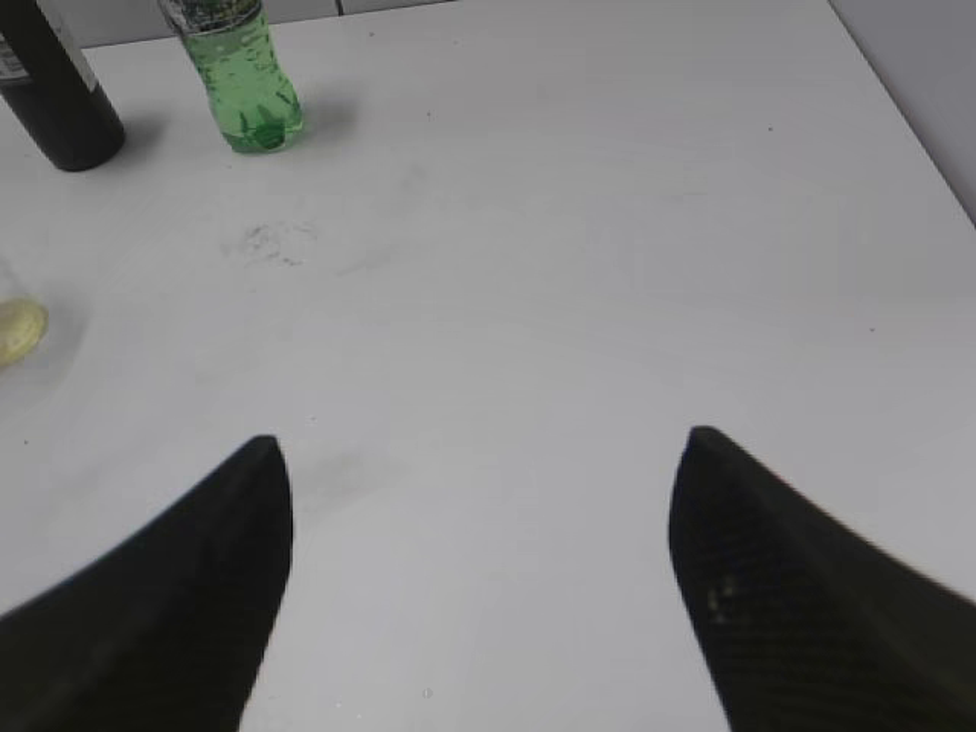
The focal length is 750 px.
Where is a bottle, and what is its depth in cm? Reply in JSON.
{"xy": [49, 84], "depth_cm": 50.1}
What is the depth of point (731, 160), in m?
0.490
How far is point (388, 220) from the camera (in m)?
0.487
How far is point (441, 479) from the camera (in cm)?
37.0
